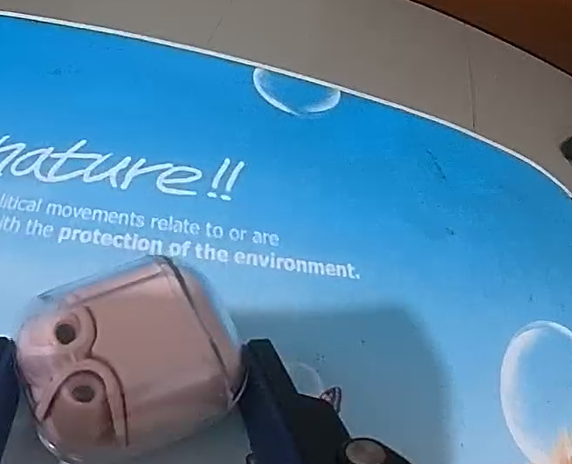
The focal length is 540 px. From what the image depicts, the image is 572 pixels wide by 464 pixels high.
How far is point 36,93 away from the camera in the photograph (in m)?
0.170

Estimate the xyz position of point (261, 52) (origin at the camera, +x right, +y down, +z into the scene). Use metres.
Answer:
(-0.039, -0.370, 1.078)

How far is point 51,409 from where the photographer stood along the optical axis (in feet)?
0.296

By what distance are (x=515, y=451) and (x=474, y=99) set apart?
1.152 m

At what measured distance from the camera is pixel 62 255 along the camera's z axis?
0.137 metres

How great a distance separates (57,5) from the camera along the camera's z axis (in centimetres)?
103.2

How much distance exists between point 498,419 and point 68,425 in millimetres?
120

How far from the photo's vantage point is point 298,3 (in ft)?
3.956

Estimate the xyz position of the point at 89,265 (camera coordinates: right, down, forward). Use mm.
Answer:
(-53, 9, 138)

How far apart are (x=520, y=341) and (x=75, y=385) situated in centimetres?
13.8

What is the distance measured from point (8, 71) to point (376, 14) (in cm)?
123.6

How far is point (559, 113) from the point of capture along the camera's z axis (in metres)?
1.244

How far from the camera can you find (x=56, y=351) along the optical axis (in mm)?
94

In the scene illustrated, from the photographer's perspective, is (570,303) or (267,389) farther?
(570,303)

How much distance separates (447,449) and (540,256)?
8.7 cm

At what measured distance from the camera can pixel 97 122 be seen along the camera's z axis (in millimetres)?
168

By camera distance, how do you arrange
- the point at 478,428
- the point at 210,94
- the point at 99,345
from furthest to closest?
the point at 210,94
the point at 478,428
the point at 99,345

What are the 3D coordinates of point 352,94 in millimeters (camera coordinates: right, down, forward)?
(28, -54, 209)

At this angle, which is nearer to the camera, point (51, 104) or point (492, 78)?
point (51, 104)

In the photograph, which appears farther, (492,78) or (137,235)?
(492,78)

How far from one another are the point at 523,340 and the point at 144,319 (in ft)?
0.412

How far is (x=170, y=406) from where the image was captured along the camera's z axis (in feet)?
0.318

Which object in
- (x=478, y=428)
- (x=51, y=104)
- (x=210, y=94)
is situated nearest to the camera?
(x=478, y=428)
